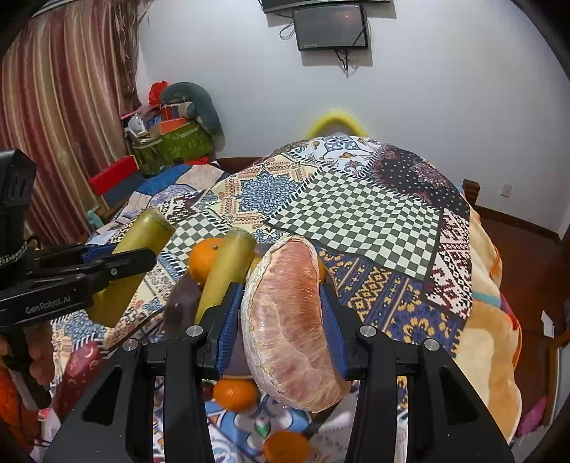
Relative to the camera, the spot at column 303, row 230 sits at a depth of 13.5 in.
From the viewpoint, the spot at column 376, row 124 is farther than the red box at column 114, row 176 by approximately 9.0 in.
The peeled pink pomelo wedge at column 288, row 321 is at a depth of 3.9 in.
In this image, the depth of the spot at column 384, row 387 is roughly 1.9 in.
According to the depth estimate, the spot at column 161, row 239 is 6.4 in from the camera.
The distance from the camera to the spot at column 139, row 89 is 55.4 in.
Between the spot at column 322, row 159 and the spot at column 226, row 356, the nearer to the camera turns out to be the spot at column 226, row 356.
